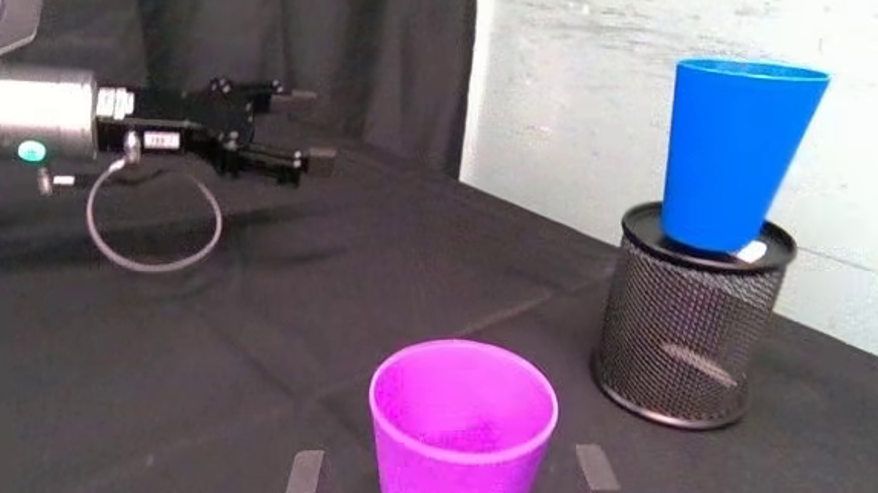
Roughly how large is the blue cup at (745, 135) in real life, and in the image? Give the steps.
True size ≈ 9.1 cm
Edges: (734, 252), (753, 63)
Size in the image = √((753 - 734)² + (252 - 63)²) = 190 px
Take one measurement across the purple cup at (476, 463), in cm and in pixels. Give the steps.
True size ≈ 5.2 cm
Edges: (379, 467), (539, 462)
Size in the image = √((539 - 379)² + (467 - 462)²) = 160 px
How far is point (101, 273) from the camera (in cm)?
44.1
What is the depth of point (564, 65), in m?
0.89
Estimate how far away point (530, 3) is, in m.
0.91
